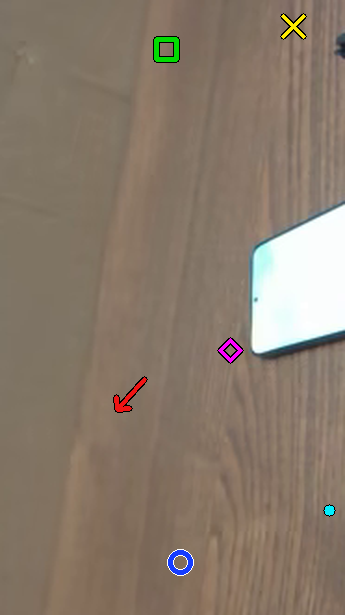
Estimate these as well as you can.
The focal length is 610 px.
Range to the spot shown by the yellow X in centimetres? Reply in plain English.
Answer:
The spot shown by the yellow X lies at roughly 42.8 centimeters from the camera.
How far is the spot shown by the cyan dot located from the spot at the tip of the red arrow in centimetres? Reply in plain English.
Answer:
Between the spot shown by the cyan dot and the spot at the tip of the red arrow, the distance is 25.4 centimeters.
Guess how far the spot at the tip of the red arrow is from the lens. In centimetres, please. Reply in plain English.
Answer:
Relative to the camera, the spot at the tip of the red arrow sits at a depth of 52.4 centimeters.
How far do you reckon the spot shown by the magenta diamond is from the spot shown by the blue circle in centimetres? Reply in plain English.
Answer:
The distance separating the spot shown by the magenta diamond and the spot shown by the blue circle is roughly 14.8 centimeters.
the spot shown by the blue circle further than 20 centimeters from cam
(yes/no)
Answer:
yes
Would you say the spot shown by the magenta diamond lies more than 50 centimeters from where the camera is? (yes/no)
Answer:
no
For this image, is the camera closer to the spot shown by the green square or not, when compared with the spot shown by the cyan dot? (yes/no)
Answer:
no
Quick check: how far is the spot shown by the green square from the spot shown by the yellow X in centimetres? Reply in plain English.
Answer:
Going straight from the spot shown by the green square to the spot shown by the yellow X covers 20.5 centimeters.
